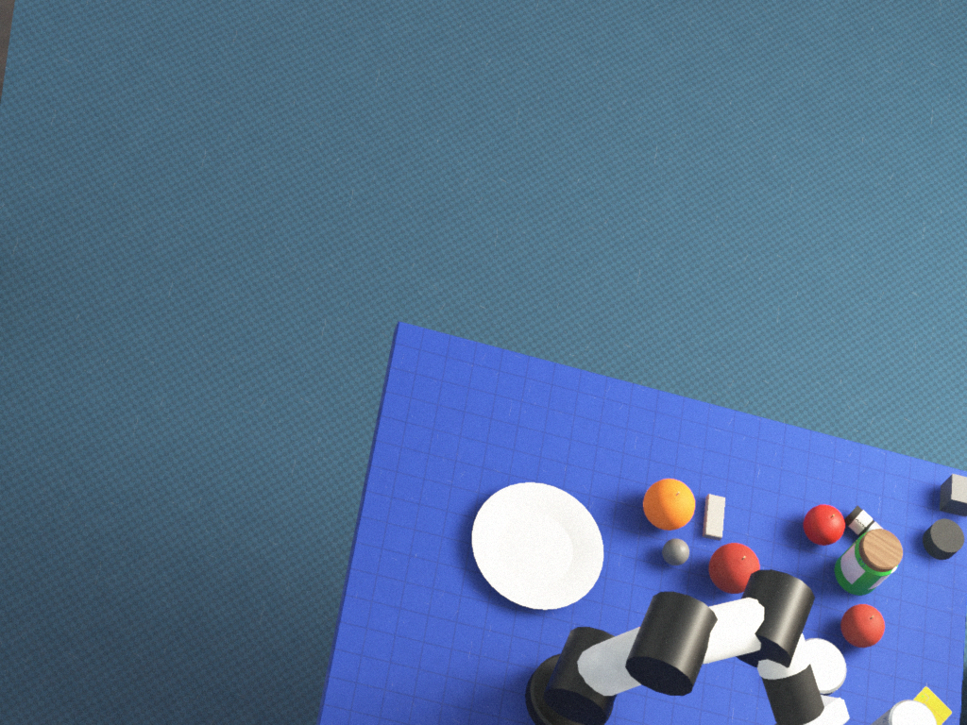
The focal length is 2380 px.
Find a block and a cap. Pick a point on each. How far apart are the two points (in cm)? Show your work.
Block: pixel (714, 517), depth ≈ 353.7 cm
Cap: pixel (943, 539), depth ≈ 360.1 cm
Offset in the image plane ≈ 35.5 cm
Depth offset = 360.1 − 353.7 = 6.4 cm
Distance = √(offset in the image plane² + depth offset²) = √(35.5² + 6.4²) = 36.1 cm
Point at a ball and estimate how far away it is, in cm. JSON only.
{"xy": [675, 551], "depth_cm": 346.8}
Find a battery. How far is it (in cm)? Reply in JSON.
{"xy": [860, 521], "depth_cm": 357.8}
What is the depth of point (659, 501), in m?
3.470
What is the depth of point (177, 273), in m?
4.304
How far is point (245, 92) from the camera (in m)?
4.515
